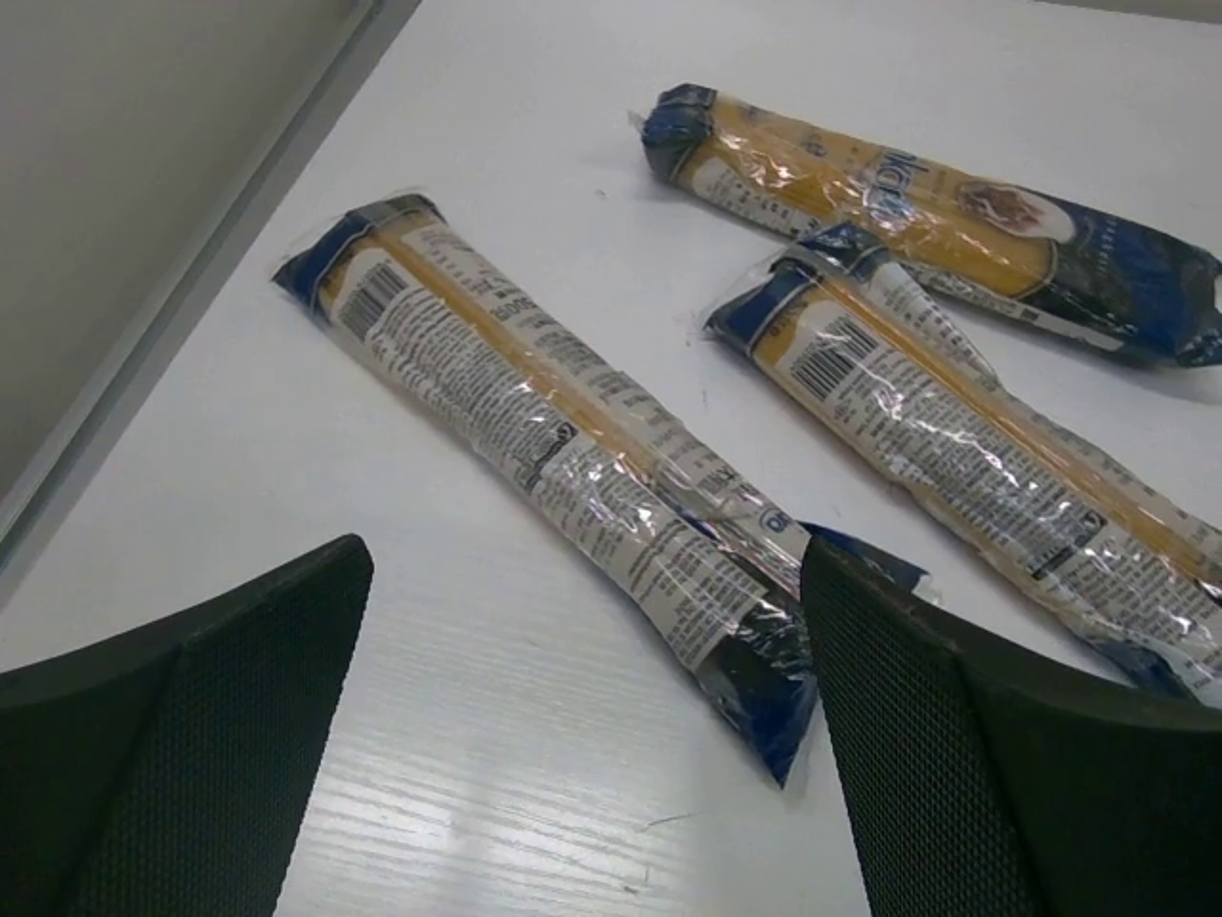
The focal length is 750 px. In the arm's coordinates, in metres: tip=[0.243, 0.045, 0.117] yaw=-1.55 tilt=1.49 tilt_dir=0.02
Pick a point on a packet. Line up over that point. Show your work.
Packet: at (1104, 281)
Spot straight below the gripper: (577, 714)
Error right in the picture ~ 0.220 m
Error up in the picture ~ 0.178 m
Picture right, in the arm's axes = (cos(yaw), sin(yaw)) = (cos(-1.55), sin(-1.55)) = (0.021, -1.000)
Picture up, in the arm's axes = (-sin(yaw), cos(yaw)) = (1.000, 0.021)
Move = error right * picture right + error up * picture up = 0.220 * (0.021, -1.000) + 0.178 * (1.000, 0.021) = (0.183, -0.216) m
Target = tip + move = (0.243, 0.045) + (0.183, -0.216) = (0.426, -0.171) m
Distance to move = sqrt(0.183**2 + (-0.216)**2) = 0.283 m
Lined up to begin with (within 0.02 m)? 0.283 >= 0.02, so no
